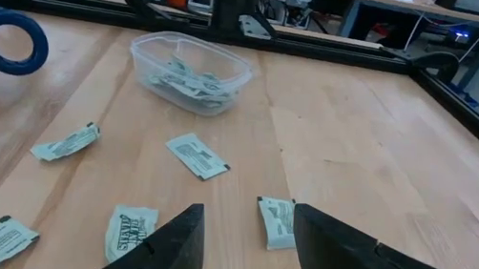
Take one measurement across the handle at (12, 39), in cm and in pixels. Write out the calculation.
Real size ~ 6.0 cm
Edges: (12, 11), (12, 73)
Apparent size = 73 - 11 = 62 px
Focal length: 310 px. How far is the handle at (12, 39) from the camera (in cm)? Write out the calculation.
Depth = focal length * real size / apparent size = 310 * 6.0 / 62 = 30.0 cm
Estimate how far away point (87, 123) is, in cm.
31.1
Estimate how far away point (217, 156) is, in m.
0.303
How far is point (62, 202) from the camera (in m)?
0.231
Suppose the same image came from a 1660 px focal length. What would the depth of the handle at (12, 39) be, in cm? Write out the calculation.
Depth = focal length * real size / apparent size = 1660 * 6.0 / 62 = 160.6 cm
